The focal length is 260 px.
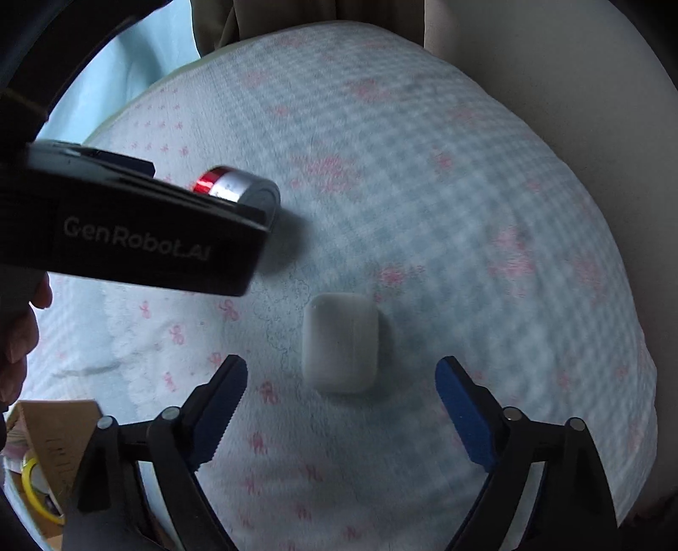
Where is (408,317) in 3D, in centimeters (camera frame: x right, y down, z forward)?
(4.3, 1.7, 15.9)

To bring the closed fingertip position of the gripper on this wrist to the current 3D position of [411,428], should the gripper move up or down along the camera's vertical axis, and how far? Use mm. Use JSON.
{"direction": "down", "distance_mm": 50}

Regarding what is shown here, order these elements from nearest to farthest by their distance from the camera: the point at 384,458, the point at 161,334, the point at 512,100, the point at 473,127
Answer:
1. the point at 384,458
2. the point at 161,334
3. the point at 473,127
4. the point at 512,100

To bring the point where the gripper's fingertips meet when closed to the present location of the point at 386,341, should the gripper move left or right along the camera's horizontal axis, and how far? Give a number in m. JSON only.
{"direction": "right", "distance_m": 0.027}

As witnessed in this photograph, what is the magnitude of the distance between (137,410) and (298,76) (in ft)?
1.254

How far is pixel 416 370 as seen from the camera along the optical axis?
0.151 m

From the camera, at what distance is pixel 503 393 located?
0.464 ft

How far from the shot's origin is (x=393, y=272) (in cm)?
16.7

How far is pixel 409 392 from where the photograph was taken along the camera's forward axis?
0.485ft

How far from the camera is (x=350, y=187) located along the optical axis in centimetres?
18.4

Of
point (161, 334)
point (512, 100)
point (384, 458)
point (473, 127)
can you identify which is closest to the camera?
point (384, 458)

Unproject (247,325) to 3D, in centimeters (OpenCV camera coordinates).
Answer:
(-6.1, 2.4, 16.3)

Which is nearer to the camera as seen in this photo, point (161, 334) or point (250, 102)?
point (161, 334)

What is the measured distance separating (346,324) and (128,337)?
185mm

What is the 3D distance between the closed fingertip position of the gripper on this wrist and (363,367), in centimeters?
1.8

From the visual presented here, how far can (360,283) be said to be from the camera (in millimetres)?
166

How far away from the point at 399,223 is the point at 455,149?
100mm

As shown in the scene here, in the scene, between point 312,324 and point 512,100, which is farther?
point 512,100

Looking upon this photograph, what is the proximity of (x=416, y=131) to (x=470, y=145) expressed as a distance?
0.173ft

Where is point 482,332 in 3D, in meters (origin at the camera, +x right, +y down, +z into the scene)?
(0.094, 0.028, 0.153)

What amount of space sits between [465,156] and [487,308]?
13.5cm

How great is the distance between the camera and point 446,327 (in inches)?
6.13

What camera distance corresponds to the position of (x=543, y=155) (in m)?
0.199

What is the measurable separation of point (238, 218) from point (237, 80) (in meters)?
0.310

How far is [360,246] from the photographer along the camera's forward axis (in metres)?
0.172

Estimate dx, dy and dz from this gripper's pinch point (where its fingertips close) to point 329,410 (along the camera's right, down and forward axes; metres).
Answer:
(-0.008, 0.037, 0.018)
